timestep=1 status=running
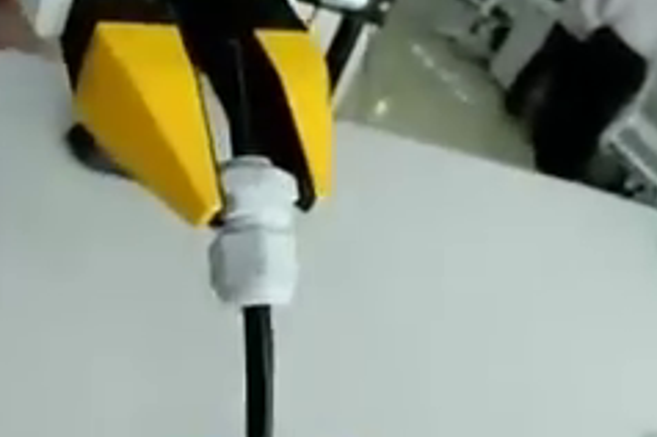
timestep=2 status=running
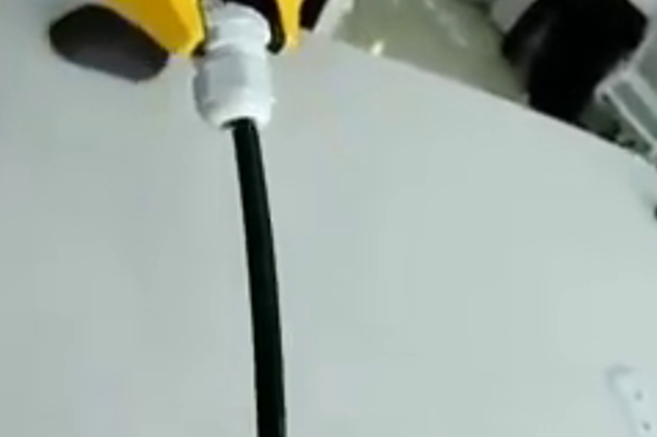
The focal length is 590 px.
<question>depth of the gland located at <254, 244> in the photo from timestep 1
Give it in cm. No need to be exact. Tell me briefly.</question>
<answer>The depth is 12 cm.</answer>
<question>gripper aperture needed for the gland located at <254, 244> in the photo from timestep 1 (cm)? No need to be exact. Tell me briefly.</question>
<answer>The gland located at <254, 244> in the photo from timestep 1: about 2 cm.</answer>
